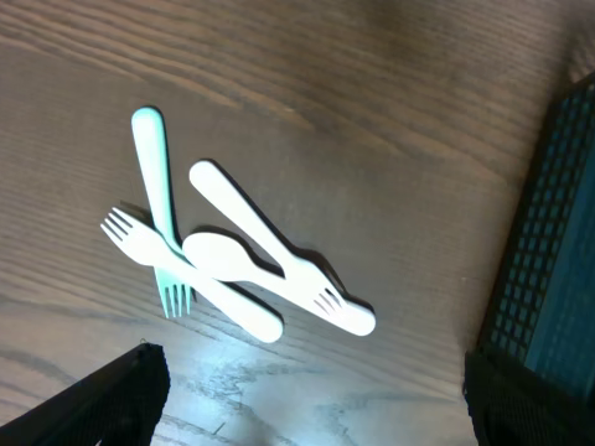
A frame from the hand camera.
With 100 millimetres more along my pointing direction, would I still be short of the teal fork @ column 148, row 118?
yes
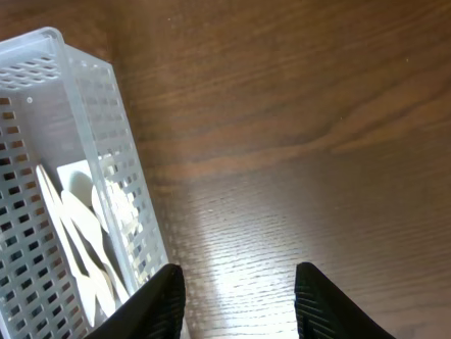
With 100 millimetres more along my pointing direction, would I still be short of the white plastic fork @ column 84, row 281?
yes
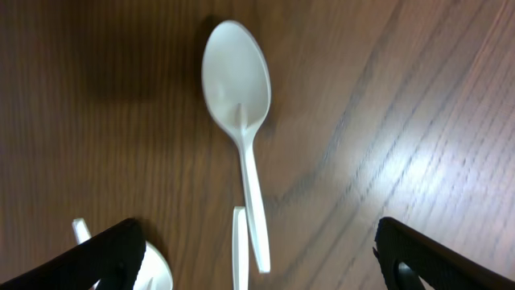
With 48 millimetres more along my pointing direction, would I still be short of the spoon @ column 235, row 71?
yes
